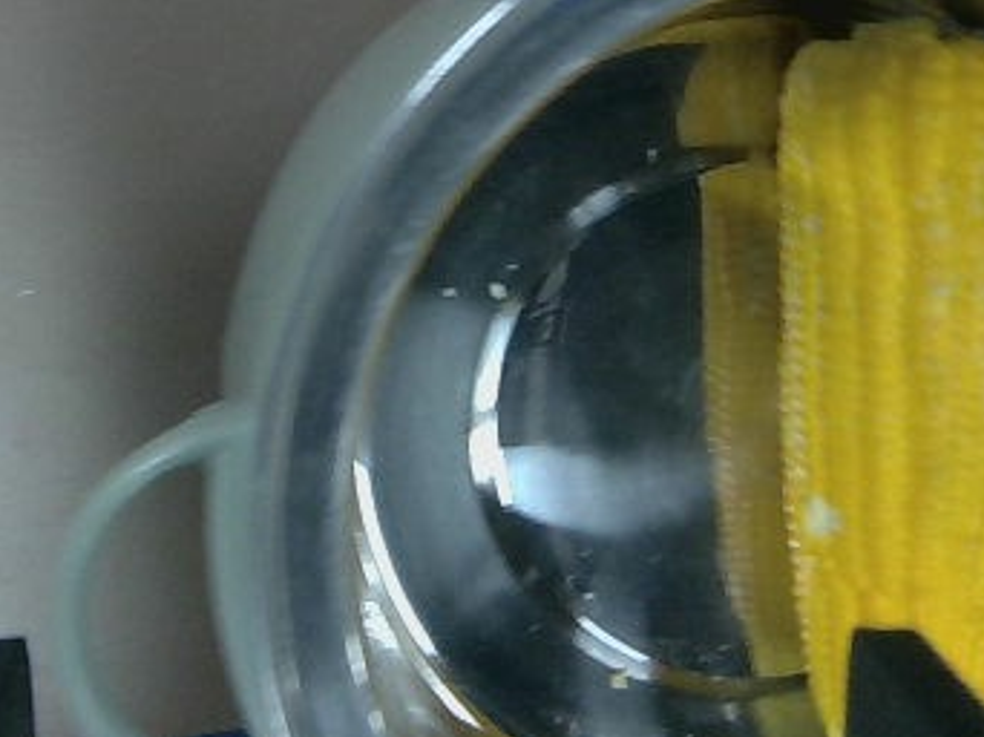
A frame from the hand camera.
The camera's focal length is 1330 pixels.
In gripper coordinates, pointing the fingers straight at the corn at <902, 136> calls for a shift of 10 centimetres to the right and 6 centimetres up.
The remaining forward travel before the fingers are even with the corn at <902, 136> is 11 centimetres.
